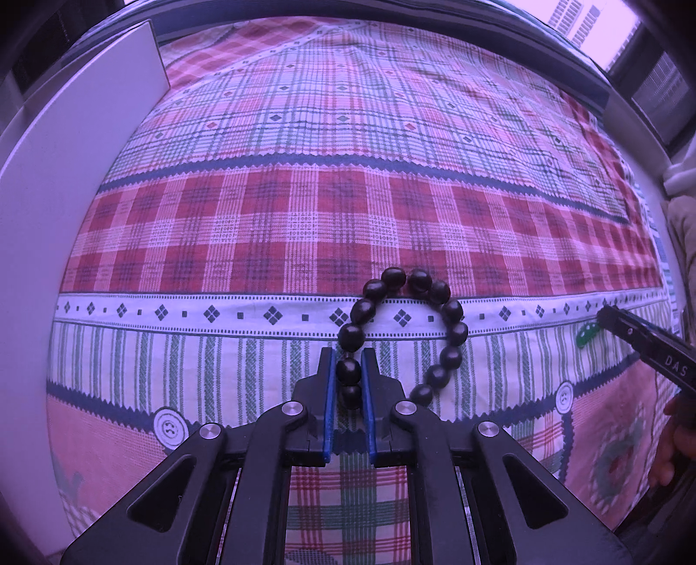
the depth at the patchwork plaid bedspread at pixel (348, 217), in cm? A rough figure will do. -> It's 15 centimetres away.
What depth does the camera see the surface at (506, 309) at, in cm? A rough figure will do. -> It's roughly 14 centimetres from the lens.
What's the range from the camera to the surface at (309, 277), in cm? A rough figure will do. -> About 13 centimetres from the camera.
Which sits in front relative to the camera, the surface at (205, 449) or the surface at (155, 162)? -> The surface at (205, 449) is in front.
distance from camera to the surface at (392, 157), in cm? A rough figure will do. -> Maybe 17 centimetres.
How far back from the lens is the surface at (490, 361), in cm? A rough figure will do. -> Looks like 13 centimetres.
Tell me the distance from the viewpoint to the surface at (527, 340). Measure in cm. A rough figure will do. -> That's 14 centimetres.
